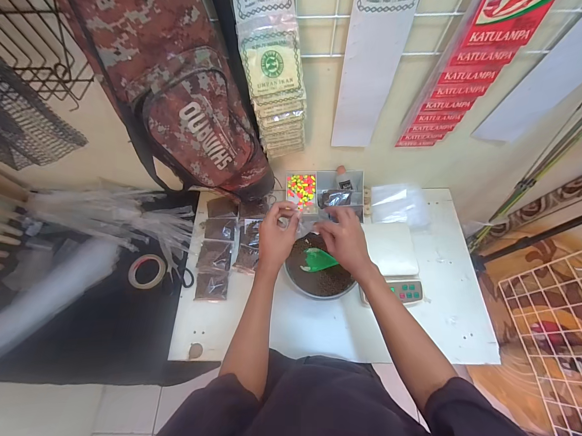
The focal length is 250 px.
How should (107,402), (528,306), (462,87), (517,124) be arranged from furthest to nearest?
(107,402) > (528,306) > (517,124) > (462,87)

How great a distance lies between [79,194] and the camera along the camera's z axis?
2.422 ft

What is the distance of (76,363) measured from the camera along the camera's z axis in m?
0.682

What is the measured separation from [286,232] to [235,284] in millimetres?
314

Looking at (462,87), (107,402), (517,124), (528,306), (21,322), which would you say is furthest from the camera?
(107,402)

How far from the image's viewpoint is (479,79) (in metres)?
0.432

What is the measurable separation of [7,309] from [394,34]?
107.0 cm

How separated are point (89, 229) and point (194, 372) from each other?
52.6 centimetres

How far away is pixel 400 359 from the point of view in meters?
0.376

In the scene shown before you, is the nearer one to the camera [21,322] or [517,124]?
[517,124]

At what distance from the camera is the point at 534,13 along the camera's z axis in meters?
0.347

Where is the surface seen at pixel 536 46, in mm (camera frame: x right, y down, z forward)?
(414, -290, 414)

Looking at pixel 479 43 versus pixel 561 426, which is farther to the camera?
pixel 561 426

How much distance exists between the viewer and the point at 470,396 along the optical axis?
0.296 m

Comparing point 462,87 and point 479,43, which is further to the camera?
point 462,87

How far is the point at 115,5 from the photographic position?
26.8 cm

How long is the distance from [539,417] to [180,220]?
52.74 inches

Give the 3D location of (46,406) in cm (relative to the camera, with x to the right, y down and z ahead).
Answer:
(-89.8, 69.5, 90.2)

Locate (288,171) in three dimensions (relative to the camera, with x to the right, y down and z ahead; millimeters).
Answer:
(-8, -138, 728)

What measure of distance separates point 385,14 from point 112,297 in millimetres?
910

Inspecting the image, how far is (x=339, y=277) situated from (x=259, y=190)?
1.042ft

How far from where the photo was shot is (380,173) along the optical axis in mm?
798

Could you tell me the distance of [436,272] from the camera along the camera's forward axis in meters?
0.675
